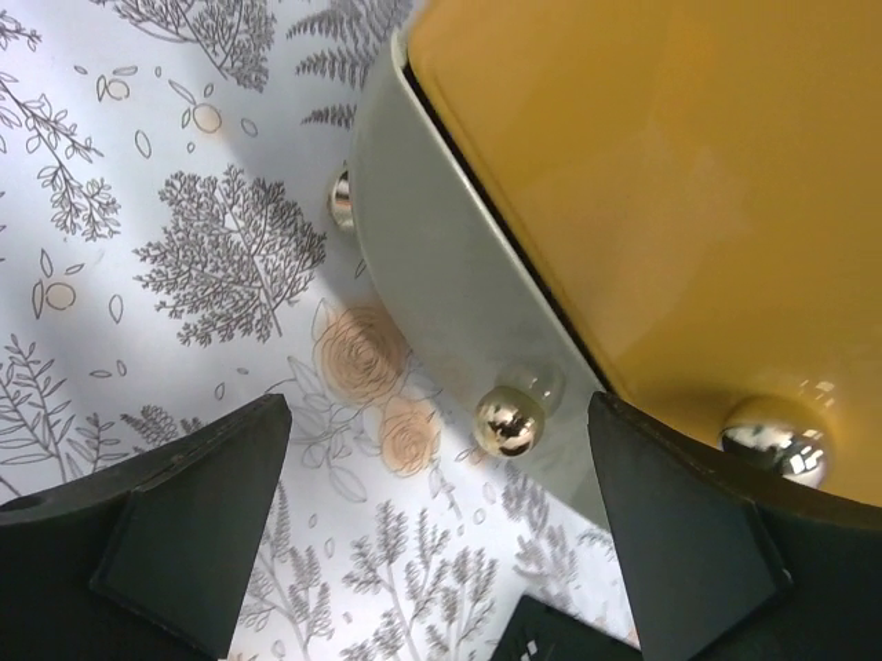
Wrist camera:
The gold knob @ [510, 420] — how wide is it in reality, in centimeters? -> Maybe 2.1 centimeters.
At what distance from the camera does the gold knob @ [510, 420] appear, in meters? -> I'd estimate 0.164 meters.
